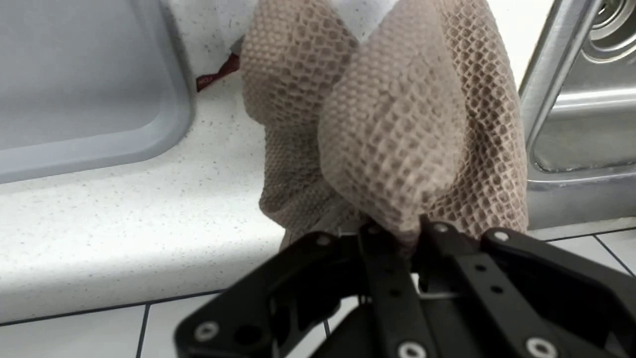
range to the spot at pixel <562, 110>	50 centimeters.
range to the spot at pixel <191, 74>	27 centimeters.
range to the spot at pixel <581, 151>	45 centimeters.
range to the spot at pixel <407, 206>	12 centimeters.
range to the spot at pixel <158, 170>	32 centimeters.
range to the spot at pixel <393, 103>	12 centimeters.
